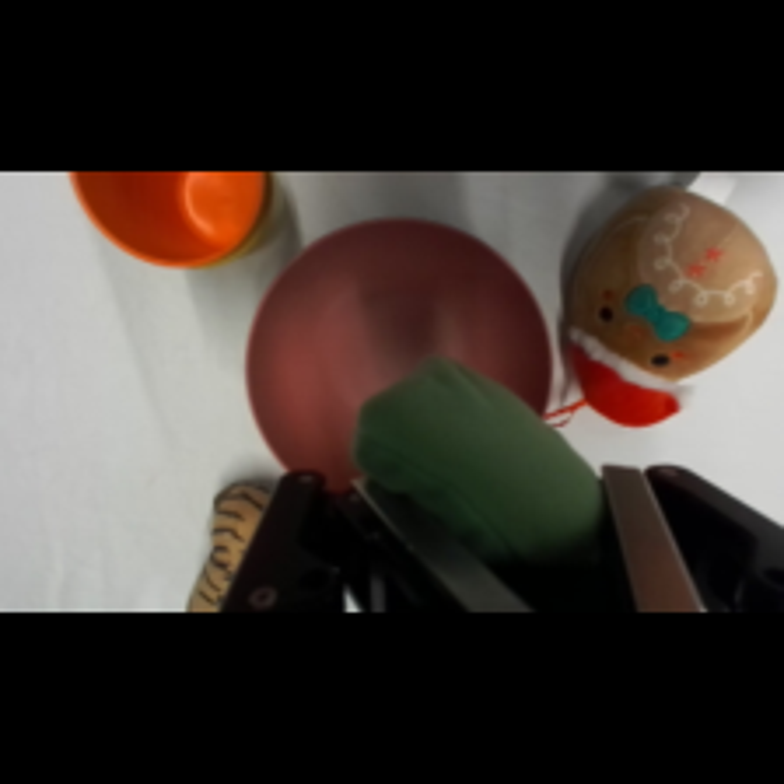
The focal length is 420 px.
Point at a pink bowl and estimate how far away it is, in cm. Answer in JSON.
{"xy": [386, 334], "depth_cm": 28.8}
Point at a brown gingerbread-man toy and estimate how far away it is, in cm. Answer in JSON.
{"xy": [673, 288], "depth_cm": 22.2}
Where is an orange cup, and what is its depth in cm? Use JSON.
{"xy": [176, 211], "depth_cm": 25.1}
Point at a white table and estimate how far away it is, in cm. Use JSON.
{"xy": [106, 404], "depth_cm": 30.1}
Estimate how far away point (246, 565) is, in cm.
8.4
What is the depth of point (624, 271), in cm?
23.5
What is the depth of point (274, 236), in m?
0.28
